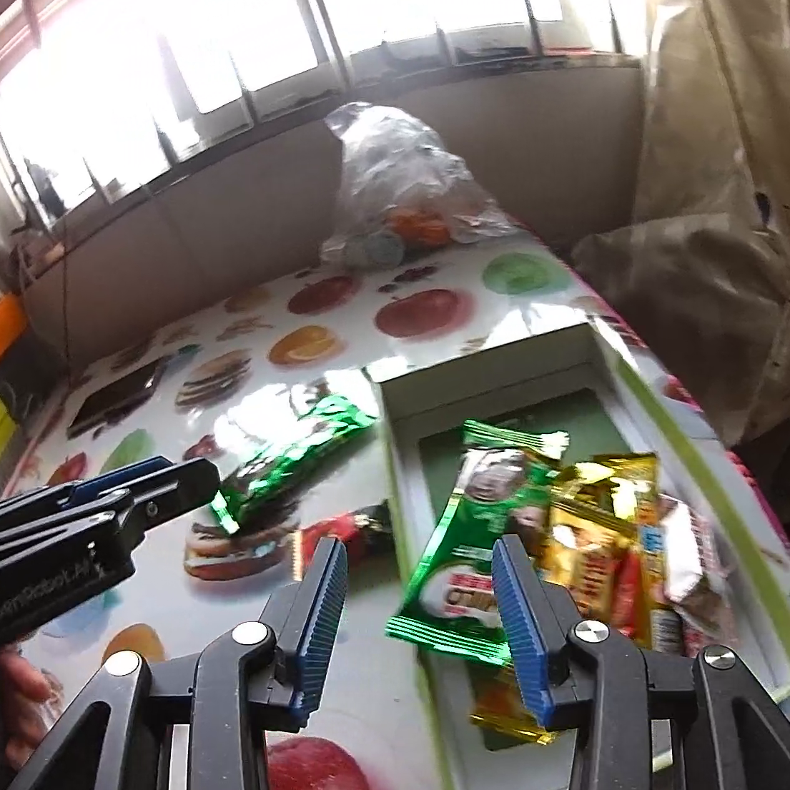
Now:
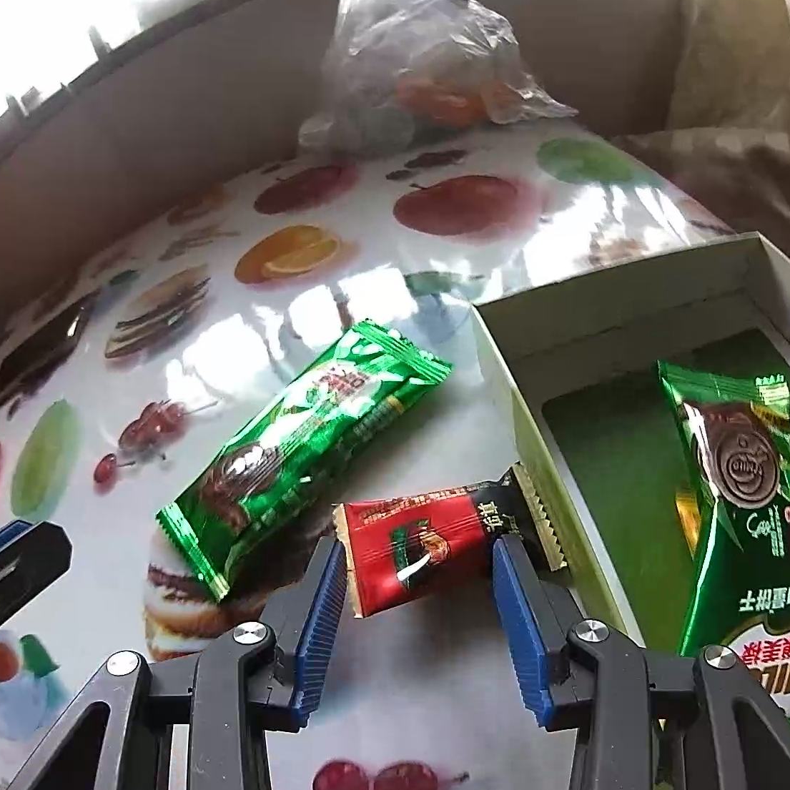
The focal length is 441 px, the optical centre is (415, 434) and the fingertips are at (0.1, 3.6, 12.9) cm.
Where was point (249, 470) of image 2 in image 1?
[256, 470]
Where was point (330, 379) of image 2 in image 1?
[308, 424]
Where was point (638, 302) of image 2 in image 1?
[500, 374]
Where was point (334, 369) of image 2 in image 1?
[312, 420]
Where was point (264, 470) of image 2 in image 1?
[264, 469]
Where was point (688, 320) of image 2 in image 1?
[538, 386]
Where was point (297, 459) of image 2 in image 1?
[283, 464]
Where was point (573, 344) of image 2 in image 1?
[450, 405]
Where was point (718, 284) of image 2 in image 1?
[567, 359]
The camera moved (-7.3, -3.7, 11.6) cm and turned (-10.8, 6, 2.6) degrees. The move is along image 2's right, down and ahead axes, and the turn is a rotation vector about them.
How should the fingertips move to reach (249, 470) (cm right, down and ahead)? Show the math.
Same point in image 1: (256, 470)
Lens distortion: small
Without the rotation = (256, 470) rotated by (10.8, -6, -2.6) degrees = (201, 395)
Parallax in y = 395 - 470 = -75 px
Pixels from centre = 395 - 434 = -39 px
Depth = (focal length * move down - pixels from centre * move ahead) / parallax = (441 * (-3.7) - (-39) * 11.6) / (-75) = (-1631.7 - (-452.4)) / (-75) = -1179.3 / (-75) = 15.7 cm
Right of the camera ~ -6.3 cm
Down from the camera ~ 1.4 cm
From the fingertips = (right, down, depth) - fingertips = (-6.3, 1.4, 15.7) - (0.1, 3.6, 12.9) = (-6.4, -2.2, 2.8) cm
Between the fingers? no
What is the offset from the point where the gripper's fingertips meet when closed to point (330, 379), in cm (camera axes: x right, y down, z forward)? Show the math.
Same point in image 1: (308, 424)
Lens distortion: small
Without the rotation = (308, 424) rotated by (10.8, -6, -2.6) degrees = (252, 344)
Parallax in x = 252 - 330 = -78 px
Pixels from centre = 252 - 415 = -163 px
Depth = (focal length * move right - pixels from centre * move ahead) / parallax = (441 * (-7.3) - (-163) * 11.6) / (-78) = (-3219.3 - (-1890.8)) / (-78) = -1328.5 / (-78) = 17.0 cm
Right of the camera = (x - centre x) * depth / focal length = (330 - 415) * 17.0 / 441 = -3.3 cm
Down from the camera = (y - centre y) * depth / focal length = (379 - 434) * 17.0 / 441 = -2.1 cm
From the fingertips = (right, down, depth) - fingertips = (-3.3, -2.1, 17.0) - (0.1, 3.6, 12.9) = (-3.4, -5.7, 4.1) cm
Between the fingers? no
